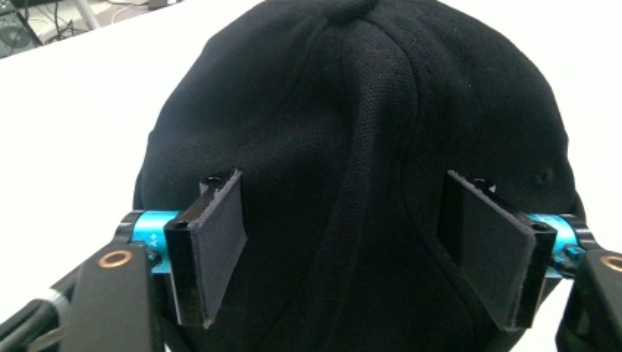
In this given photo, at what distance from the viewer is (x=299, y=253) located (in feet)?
0.321

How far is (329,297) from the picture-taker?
106 mm

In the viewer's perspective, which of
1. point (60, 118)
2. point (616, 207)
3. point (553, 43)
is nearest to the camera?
point (616, 207)

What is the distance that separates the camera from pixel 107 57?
29.3 cm

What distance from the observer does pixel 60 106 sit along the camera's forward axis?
0.807 feet

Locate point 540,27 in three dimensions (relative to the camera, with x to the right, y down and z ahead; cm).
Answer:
(22.1, -14.4, 30.4)

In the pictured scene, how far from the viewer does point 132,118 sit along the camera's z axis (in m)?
0.233

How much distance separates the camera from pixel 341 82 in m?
0.100

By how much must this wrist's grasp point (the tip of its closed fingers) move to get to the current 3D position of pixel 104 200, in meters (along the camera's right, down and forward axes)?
(-0.130, 0.007, 0.070)

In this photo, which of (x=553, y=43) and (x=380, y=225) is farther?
(x=553, y=43)

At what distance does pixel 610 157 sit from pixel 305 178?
205mm

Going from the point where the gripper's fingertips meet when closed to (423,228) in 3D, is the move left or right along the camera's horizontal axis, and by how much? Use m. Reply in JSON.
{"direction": "right", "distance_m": 0.024}

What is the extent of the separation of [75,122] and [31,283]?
130 mm

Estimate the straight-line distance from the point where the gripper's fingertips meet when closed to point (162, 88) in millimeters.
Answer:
209

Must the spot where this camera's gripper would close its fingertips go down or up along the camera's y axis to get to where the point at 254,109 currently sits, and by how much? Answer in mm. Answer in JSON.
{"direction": "up", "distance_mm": 28}

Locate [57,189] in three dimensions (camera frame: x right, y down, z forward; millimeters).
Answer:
(-153, 8, 190)

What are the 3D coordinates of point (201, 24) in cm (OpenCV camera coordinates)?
(-11.5, -15.9, 33.2)

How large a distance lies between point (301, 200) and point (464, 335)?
6.8cm

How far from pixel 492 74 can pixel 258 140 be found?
8.2cm

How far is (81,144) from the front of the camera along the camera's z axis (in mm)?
216

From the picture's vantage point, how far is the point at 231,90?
0.099 metres

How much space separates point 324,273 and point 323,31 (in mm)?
79

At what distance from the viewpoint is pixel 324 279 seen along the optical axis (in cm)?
10.5

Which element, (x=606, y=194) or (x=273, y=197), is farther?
(x=606, y=194)

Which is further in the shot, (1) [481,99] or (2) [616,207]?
(2) [616,207]

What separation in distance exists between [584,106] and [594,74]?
1.96 inches

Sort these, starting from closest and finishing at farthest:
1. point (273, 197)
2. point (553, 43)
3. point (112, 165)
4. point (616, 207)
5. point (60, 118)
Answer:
point (273, 197), point (616, 207), point (112, 165), point (60, 118), point (553, 43)
